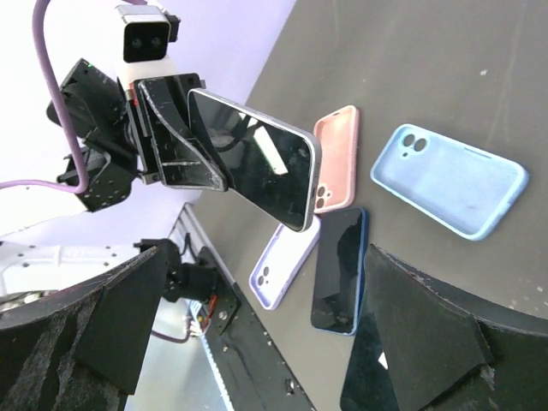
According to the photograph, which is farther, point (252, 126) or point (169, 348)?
point (169, 348)

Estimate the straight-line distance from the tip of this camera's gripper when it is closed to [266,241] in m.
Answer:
0.397

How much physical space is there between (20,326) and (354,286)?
1.128 ft

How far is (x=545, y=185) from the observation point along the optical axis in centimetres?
26.9

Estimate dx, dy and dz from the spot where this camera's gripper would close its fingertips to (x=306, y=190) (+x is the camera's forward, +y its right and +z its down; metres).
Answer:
(0.062, 0.024, -0.031)

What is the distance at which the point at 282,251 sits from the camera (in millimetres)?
497

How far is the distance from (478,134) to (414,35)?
7.31 inches

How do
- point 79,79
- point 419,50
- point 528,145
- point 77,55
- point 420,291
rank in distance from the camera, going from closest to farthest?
point 420,291, point 528,145, point 79,79, point 419,50, point 77,55

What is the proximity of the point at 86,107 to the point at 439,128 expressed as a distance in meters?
0.372

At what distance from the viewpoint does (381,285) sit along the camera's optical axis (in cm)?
12.9

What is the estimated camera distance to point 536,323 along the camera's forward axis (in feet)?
0.229

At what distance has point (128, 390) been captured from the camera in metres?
0.110

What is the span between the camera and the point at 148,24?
0.282 metres

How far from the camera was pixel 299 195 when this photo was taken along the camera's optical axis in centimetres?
21.9

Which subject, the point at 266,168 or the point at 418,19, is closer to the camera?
the point at 266,168

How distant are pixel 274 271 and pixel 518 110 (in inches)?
13.74

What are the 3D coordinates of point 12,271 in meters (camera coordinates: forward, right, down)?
(0.440, -0.347, 0.084)

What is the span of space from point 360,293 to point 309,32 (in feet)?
1.703

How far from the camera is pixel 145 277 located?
0.409 ft

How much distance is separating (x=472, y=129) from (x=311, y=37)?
0.417m

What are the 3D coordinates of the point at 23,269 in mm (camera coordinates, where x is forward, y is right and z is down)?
(445, -336, 82)

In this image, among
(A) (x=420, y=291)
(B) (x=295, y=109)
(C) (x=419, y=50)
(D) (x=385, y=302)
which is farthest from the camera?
(B) (x=295, y=109)

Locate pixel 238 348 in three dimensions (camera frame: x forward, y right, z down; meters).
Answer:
(0.506, -0.054, 0.213)

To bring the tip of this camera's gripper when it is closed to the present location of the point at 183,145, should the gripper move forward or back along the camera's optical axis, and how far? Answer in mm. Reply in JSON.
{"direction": "forward", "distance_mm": 151}

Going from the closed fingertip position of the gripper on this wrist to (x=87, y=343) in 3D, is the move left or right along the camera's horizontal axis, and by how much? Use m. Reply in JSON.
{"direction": "left", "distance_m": 0.044}

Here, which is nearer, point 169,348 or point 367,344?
point 367,344

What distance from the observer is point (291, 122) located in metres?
0.599
